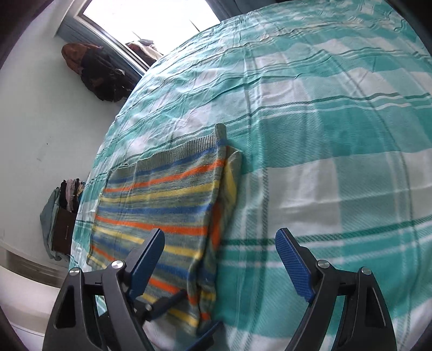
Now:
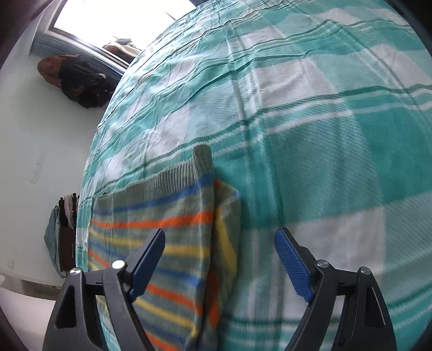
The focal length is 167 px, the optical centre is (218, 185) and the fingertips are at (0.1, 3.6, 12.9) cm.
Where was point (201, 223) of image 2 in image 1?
[215, 167]
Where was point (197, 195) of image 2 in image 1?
[214, 152]
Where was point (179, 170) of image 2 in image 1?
[203, 139]
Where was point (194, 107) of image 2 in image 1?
[215, 105]
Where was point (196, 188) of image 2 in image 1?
[214, 148]
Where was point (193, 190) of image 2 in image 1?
[212, 150]
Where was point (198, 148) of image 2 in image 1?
[218, 124]
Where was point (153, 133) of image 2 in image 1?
[179, 120]
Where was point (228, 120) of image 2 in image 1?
[239, 114]
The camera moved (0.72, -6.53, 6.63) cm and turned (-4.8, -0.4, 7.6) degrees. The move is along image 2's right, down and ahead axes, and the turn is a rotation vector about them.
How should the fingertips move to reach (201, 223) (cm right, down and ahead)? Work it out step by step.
Match in image 1: (215, 167)
Lens distortion: small
Without the rotation = (215, 167) rotated by (4.8, 0.4, -7.6) degrees = (213, 153)
Shift in y = 153 - 223 = -70 px
Pixels from centre = 153 - 185 = -32 px
Depth = (focal length · move down - pixels from centre · move ahead) / shift = (167 · (-6.53) - (-32) · 6.63) / (-70) = (-1090.51 - (-212.16)) / (-70) = -878.35 / (-70) = 12.5 cm
Right of the camera = (x - centre x) · depth / focal length = (201 - 218) · 12.5 / 167 = -1.3 cm
Down from the camera = (y - centre y) · depth / focal length = (223 - 185) · 12.5 / 167 = 2.8 cm
From the fingertips = (right, down, depth) - fingertips = (-1.3, 2.8, 12.5) - (0.1, 3.6, 12.9) = (-1.4, -0.8, -0.4) cm
Between the fingers? yes
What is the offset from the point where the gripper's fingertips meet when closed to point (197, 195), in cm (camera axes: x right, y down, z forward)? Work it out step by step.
Match in image 1: (214, 152)
Lens distortion: small
Without the rotation = (214, 152) rotated by (4.8, 0.4, -7.6) degrees = (210, 138)
Shift in y = 138 - 195 = -57 px
Pixels from centre = 138 - 185 = -47 px
Depth = (focal length · move down - pixels from centre · move ahead) / shift = (167 · (-6.53) - (-47) · 6.63) / (-57) = (-1090.51 - (-311.61)) / (-57) = -778.9 / (-57) = 13.7 cm
Right of the camera = (x - centre x) · depth / focal length = (197 - 218) · 13.7 / 167 = -1.7 cm
Down from the camera = (y - centre y) · depth / focal length = (195 - 185) · 13.7 / 167 = 0.8 cm
From the fingertips = (right, down, depth) - fingertips = (-1.7, 0.8, 13.7) - (0.1, 3.6, 12.9) = (-1.8, -2.8, 0.8) cm
Between the fingers? no
